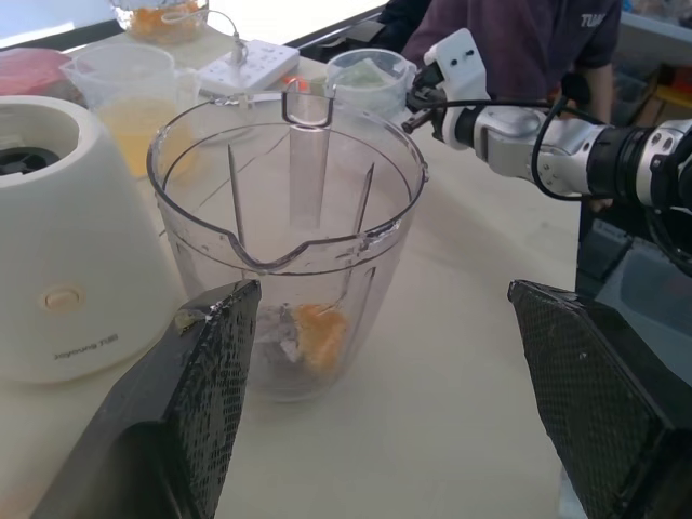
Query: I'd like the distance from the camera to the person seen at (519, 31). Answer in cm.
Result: Around 78.6 centimeters.
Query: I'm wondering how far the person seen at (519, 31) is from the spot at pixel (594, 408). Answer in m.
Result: The distance is about 0.898 meters.
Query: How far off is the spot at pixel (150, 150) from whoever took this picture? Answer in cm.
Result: That's 18.4 centimeters.
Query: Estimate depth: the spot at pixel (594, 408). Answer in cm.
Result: I'd estimate 6.8 centimeters.
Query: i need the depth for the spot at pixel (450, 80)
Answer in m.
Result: 0.415 meters or so.
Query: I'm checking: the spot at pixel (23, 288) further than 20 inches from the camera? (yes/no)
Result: no
